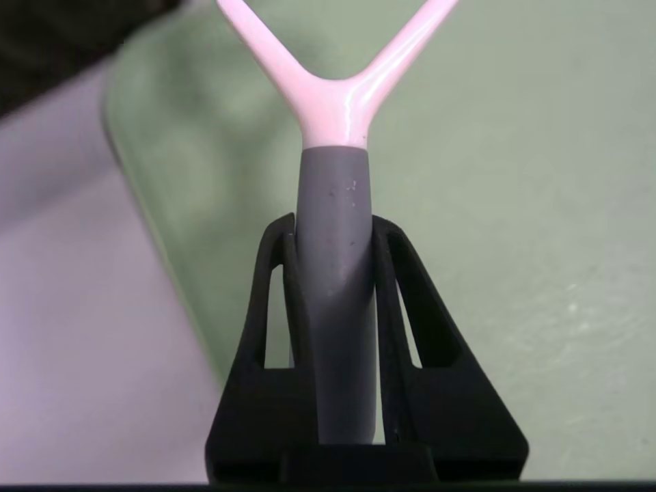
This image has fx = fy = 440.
1. What distance is the point at [624, 123] from the camera at (cm)? No need to be exact. Digits only.
19
2. camera to the point at [572, 333] distance pls
Report lengths in cm. No need to be exact. Digits only.
19
3. Camera distance of the point at [628, 132] (cm)? No need to be exact. Digits only.
19
4. i need the depth for the point at [217, 149]
Report lengths in cm. No need to be exact. Digits only.
19
5. Is the point at [615, 93] out past 45 cm from the camera?
no
6. From the camera, how far is the point at [204, 26] (cm)? No need to be exact. Digits only.
19
7. Determine whether the point at [539, 218] is positioned at a distance of less than 9 cm from the camera.
no
